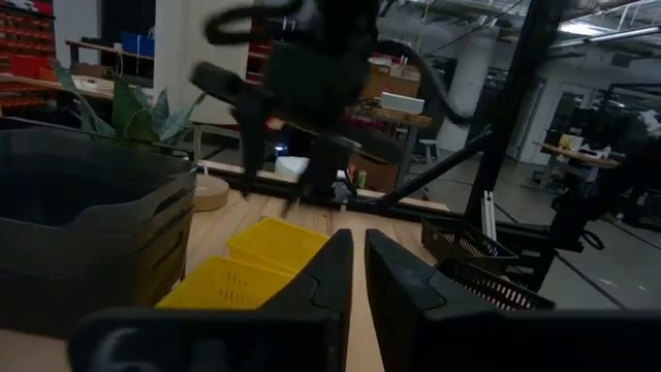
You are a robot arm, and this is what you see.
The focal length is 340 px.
Report the depth value at the spot at (415, 27).
approximately 4788 millimeters
Tell me: the spot at (562, 67) or the spot at (491, 265), which is nearer the camera?
the spot at (491, 265)
Measure the spot at (562, 67) to the spot at (413, 241), straight line.
approximately 5573 millimeters
i need the depth for the spot at (478, 49)
approximately 4832 millimeters
Distance, the spot at (415, 27) to the spot at (142, 162)?
approximately 5178 millimeters
What distance separates the spot at (121, 227) from the camera?
approximately 250 millimeters
Along the viewing direction, how far away is the spot at (142, 162)?
approximately 366 millimeters
Less than 1000 millimeters from the camera: is that where the spot at (413, 241) is?
yes
